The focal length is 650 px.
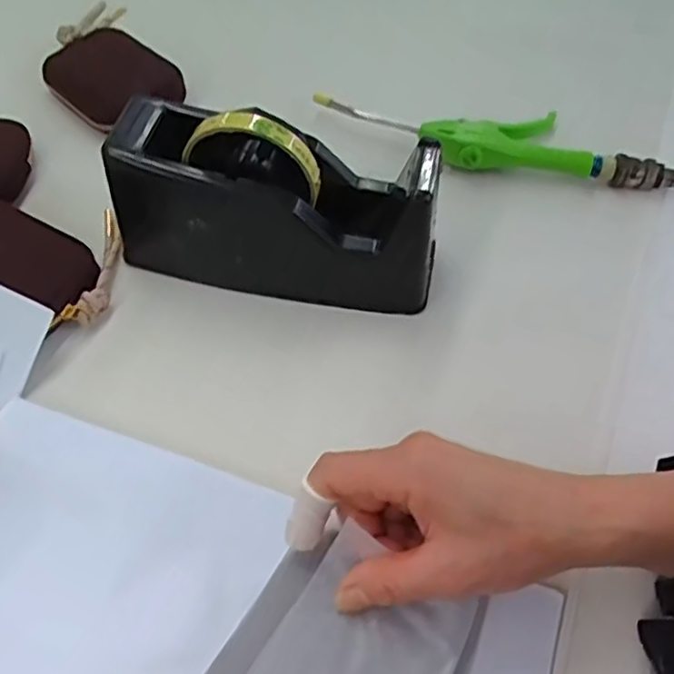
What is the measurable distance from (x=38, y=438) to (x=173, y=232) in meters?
0.142

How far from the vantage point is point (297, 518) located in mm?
293

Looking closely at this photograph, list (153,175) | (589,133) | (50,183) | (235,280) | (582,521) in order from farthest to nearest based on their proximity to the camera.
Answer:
(589,133) > (50,183) > (235,280) > (153,175) > (582,521)

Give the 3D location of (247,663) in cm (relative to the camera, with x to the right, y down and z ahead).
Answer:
(-3.8, 13.9, 27.7)

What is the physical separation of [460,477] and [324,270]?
170 mm

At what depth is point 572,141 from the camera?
0.686 meters

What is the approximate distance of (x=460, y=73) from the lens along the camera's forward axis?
0.631 metres

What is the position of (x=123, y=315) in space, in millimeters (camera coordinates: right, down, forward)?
(-136, -14, 416)

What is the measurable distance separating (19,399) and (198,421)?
10.1cm

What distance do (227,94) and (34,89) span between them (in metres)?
0.309

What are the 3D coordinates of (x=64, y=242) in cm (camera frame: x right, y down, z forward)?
(-17.4, -6.1, 41.6)

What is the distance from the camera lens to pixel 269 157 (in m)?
0.378

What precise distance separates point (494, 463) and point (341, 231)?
0.179 meters

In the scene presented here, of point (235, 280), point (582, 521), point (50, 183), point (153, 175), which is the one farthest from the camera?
point (50, 183)

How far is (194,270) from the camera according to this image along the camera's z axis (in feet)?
1.377

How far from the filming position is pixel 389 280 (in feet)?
1.294

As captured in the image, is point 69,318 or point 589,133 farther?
point 589,133

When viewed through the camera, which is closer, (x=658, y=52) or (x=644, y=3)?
(x=644, y=3)

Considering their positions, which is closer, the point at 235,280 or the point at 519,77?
the point at 235,280

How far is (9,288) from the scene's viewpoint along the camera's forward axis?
1.264 ft

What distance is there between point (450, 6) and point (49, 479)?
460 mm

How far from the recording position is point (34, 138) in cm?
49.4

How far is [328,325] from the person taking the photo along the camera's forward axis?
427 millimetres
